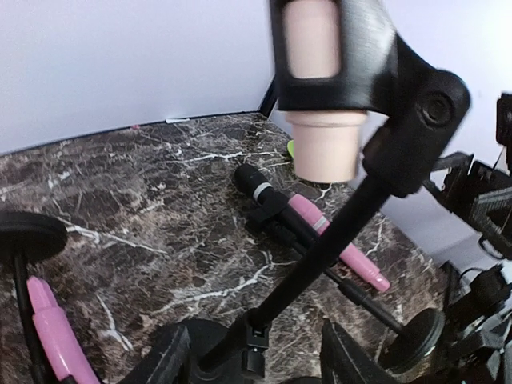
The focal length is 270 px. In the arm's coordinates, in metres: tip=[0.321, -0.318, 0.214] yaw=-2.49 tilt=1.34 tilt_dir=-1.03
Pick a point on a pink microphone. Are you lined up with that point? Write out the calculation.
Pink microphone: at (353, 256)
Going straight down, the gripper lands: below the picture
Gap right in the picture ~ 0.257 m
Gap up in the picture ~ 0.234 m
Picture right, in the arm's axes = (cos(yaw), sin(yaw)) = (cos(-2.49), sin(-2.49)) = (-0.795, -0.606)
Picture up, in the arm's axes = (-sin(yaw), cos(yaw)) = (0.606, -0.795)
Move = gap right * picture right + gap up * picture up = 0.257 * (-0.795, -0.606) + 0.234 * (0.606, -0.795) = (-0.063, -0.342) m
Target = tip + move = (0.321, -0.318) + (-0.063, -0.342) = (0.258, -0.660) m
Length of the move = sqrt((-0.063)**2 + (-0.342)**2) = 0.348 m
Lined up (within 0.02 m)? 0.348 >= 0.02, so no
